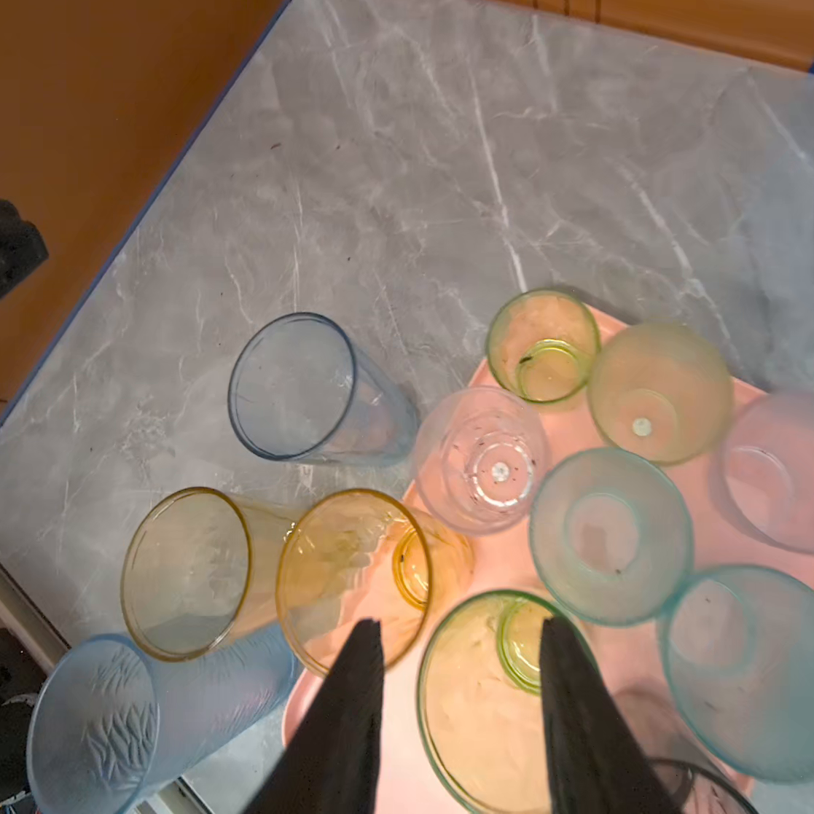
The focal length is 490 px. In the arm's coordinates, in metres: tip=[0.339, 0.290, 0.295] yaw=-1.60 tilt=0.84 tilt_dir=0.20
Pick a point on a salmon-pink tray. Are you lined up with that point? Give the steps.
Salmon-pink tray: at (624, 648)
Where the gripper would land if it went straight down: (550, 592)
Offset right in the image ~ 0.036 m
Offset up in the image ~ -0.037 m
Image right, in the arm's axes = (cos(yaw), sin(yaw)) = (cos(-1.60), sin(-1.60)) = (-0.029, -1.000)
Image up, in the arm's axes = (-sin(yaw), cos(yaw)) = (1.000, -0.029)
Move = offset right * image right + offset up * image up = 0.036 * (-0.029, -1.000) + (-0.037) * (1.000, -0.029) = (-0.038, -0.035) m
Target = tip + move = (0.339, 0.290) + (-0.038, -0.035) = (0.301, 0.255) m
Length of the move = sqrt((-0.038)**2 + (-0.035)**2) = 0.052 m
Lined up (within 0.02 m)? 0.052 >= 0.02, so no
